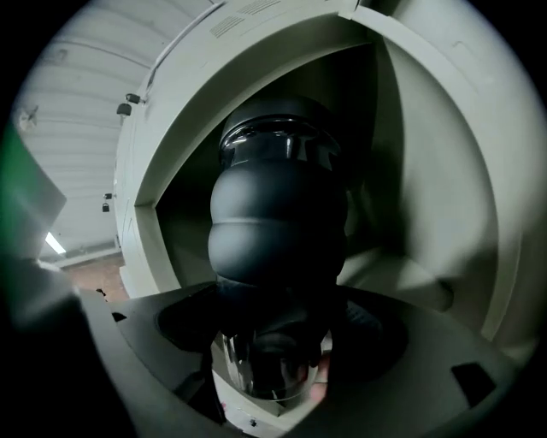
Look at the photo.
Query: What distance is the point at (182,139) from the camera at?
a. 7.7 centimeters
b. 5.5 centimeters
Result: a.
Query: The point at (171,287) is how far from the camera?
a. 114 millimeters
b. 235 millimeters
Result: a.
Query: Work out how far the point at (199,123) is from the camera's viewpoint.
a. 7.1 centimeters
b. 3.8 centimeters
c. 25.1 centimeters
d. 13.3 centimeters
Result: a.
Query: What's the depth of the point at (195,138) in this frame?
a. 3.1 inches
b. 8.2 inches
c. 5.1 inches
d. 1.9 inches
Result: a.
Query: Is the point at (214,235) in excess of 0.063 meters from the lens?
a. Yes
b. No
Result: a.
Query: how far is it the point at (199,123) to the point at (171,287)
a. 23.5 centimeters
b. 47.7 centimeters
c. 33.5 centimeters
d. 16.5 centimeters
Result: d.
